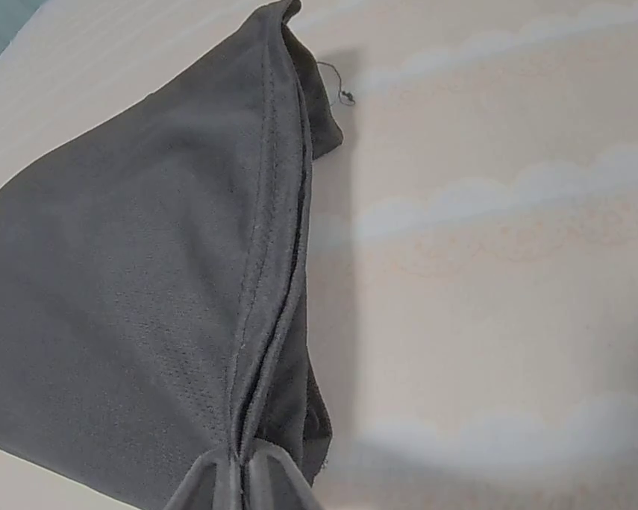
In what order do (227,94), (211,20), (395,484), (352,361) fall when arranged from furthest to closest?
(211,20) → (227,94) → (352,361) → (395,484)

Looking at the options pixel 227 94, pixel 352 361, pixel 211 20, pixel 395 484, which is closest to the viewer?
pixel 395 484

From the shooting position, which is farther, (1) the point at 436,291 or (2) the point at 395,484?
(1) the point at 436,291

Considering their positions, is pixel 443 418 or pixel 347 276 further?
pixel 347 276

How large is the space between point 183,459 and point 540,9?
23.9 centimetres

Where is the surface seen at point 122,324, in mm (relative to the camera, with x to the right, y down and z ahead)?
(-80, 30, 144)

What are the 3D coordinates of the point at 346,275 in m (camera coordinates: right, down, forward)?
(0.010, 0.007, 0.138)

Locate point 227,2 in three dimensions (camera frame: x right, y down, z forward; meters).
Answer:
(-0.068, -0.212, 0.283)

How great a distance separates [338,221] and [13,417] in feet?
0.62

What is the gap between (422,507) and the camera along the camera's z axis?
0.10 m

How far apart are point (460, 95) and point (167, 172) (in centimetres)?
13.4

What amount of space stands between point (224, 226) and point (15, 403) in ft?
0.48

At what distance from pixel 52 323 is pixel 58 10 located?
1.05 metres

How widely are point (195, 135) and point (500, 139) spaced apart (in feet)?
0.43

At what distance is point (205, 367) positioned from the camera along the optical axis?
0.12 metres

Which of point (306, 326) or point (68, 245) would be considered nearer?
point (306, 326)

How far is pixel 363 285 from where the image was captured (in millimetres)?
134

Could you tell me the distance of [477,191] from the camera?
133 mm

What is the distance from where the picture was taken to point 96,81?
1.094ft

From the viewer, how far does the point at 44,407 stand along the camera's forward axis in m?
0.14

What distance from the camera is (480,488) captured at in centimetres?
9.4

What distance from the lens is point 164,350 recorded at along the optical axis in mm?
132

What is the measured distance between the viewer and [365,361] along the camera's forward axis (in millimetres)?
122
